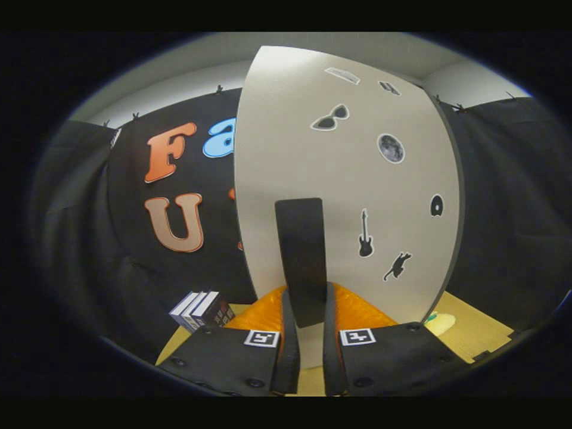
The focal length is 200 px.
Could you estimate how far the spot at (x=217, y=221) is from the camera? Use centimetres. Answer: approximately 77.3 cm
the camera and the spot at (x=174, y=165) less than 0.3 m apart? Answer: no
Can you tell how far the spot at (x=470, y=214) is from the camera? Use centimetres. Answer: approximately 69.8 cm
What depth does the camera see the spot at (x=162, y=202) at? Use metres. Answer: approximately 0.788 m
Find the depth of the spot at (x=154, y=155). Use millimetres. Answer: approximately 781 mm
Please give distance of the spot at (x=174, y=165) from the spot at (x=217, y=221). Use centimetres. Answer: approximately 37.5 cm
